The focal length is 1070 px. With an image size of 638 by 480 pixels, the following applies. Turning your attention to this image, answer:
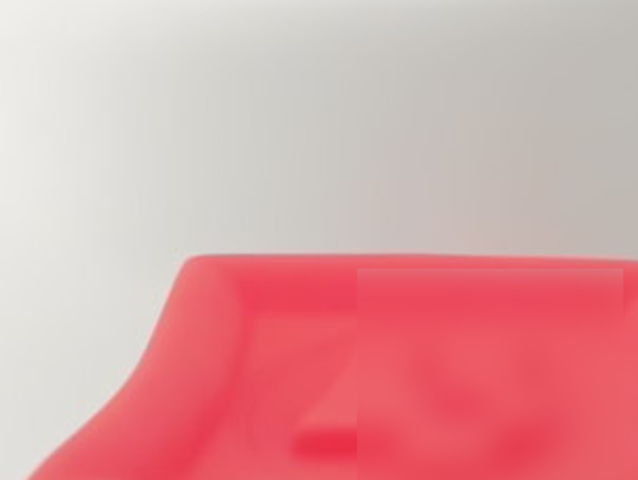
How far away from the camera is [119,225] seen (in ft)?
0.575

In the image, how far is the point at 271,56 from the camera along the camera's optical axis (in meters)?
0.166

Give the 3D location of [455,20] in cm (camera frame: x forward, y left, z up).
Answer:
(16.1, -2.0, 3.3)

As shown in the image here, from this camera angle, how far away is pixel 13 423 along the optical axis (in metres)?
0.186

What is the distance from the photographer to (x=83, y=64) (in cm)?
16.9

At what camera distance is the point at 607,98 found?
16.1cm

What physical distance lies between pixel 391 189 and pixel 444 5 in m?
0.029

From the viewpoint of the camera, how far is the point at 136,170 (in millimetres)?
173

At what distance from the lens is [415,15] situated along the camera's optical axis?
161mm

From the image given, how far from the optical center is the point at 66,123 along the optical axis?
0.172 m

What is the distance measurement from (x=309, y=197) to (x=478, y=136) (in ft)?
0.093

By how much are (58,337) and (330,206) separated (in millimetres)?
50

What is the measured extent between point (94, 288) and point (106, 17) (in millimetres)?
43

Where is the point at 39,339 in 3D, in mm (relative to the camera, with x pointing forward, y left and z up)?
(182, 45, -16)

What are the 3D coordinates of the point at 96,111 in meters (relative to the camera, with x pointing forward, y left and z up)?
(0.171, 0.034, 0.020)

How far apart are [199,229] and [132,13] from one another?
0.034 meters

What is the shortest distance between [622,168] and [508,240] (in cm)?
2.1

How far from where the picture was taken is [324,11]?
0.535ft
